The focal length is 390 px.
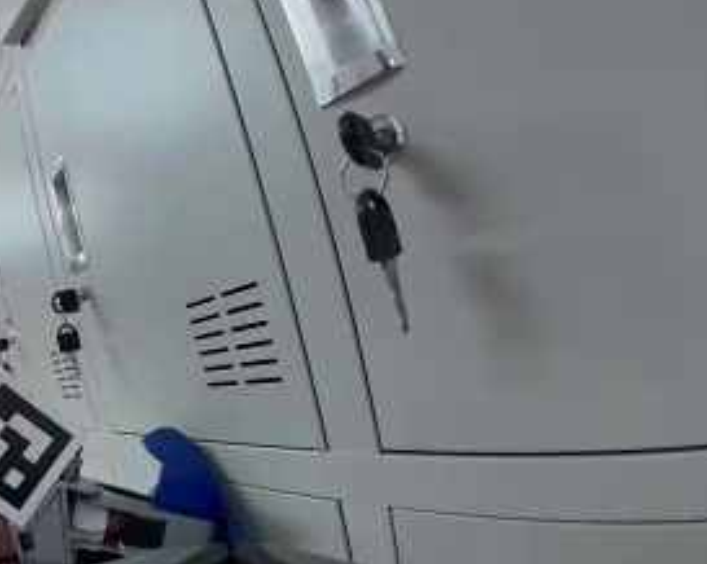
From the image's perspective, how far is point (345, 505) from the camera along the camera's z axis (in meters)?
0.200

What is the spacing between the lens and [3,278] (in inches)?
16.56

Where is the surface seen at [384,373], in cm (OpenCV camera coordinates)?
(1.5, 4.2, 18.3)

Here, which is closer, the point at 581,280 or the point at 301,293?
the point at 581,280

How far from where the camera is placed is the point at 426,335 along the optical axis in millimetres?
173

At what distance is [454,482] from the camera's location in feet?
0.562

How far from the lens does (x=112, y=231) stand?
27.0 centimetres

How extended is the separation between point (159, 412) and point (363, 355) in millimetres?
193

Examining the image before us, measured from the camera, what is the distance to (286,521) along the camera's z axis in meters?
0.222

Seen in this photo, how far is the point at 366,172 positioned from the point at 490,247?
6.0 centimetres

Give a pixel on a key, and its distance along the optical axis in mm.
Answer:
(384,239), 143 mm

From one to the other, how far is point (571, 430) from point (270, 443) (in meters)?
0.161

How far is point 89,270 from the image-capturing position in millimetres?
296

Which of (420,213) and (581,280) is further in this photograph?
(420,213)

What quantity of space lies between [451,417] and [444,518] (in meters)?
0.055

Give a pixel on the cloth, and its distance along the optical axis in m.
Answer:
(190,477), 0.228 m

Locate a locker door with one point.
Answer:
(617, 141)

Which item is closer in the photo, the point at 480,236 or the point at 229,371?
the point at 480,236

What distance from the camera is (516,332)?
15.6cm

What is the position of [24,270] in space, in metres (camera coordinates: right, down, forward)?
(-0.398, -0.031, 0.374)
